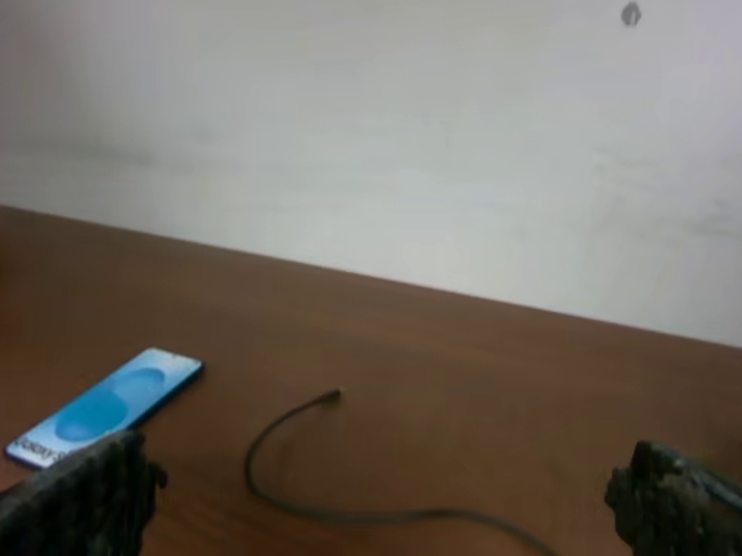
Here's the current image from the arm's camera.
How far should the hand move laterally to line up with the phone in centimeters? Positive means right. -24.4
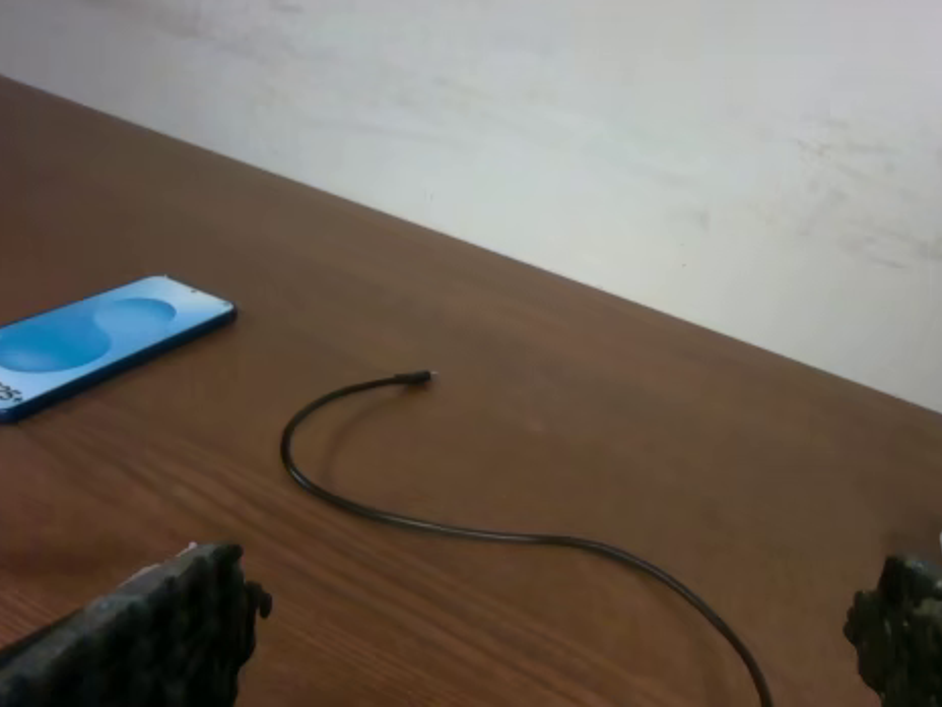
How far should the hand move laterally to line up with the phone in centimeters? Positive means right. -29.9
